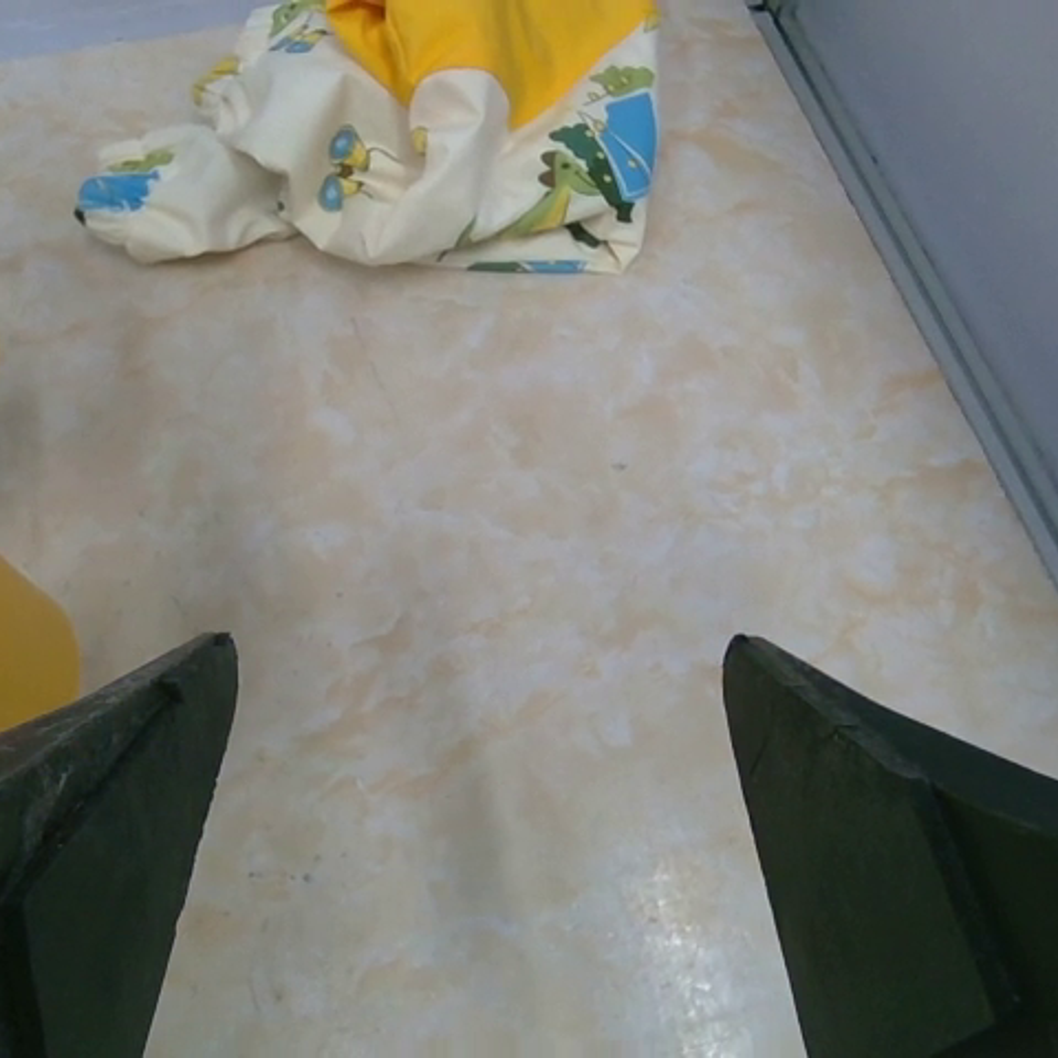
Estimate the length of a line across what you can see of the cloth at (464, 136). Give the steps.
Physical size ≈ 26.7 cm
Endpoints: (142, 136), (657, 136)
Size in the image = 657 − 142 = 515 px
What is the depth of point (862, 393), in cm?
41.8
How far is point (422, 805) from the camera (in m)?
0.34
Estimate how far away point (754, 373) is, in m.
0.42
